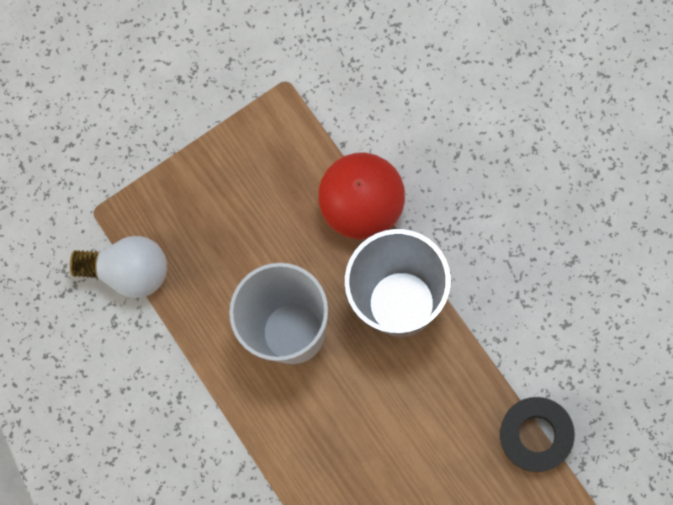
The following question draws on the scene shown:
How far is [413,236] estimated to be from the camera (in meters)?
1.099

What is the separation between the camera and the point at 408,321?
46.57 inches

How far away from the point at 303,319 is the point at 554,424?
0.247 metres

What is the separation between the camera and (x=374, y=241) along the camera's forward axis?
1.105 metres

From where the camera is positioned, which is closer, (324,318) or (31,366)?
(324,318)

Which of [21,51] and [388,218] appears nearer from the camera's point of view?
[388,218]

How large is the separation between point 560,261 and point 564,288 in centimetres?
2.6

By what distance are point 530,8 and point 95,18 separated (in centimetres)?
43.0

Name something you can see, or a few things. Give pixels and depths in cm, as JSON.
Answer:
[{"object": "cup", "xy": [279, 313], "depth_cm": 119.5}]

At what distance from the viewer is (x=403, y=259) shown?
3.804ft

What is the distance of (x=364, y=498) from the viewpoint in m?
1.154

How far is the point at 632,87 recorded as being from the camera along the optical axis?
1222mm

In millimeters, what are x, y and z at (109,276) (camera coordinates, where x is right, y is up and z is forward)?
(-206, -22, 1174)

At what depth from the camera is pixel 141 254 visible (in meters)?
1.167

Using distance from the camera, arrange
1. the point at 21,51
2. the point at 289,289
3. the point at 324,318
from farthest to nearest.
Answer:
the point at 21,51 → the point at 289,289 → the point at 324,318

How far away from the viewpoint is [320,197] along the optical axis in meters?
1.166

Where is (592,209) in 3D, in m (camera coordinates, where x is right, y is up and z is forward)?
(0.238, 0.040, 1.199)

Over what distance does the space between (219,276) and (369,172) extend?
0.179 m
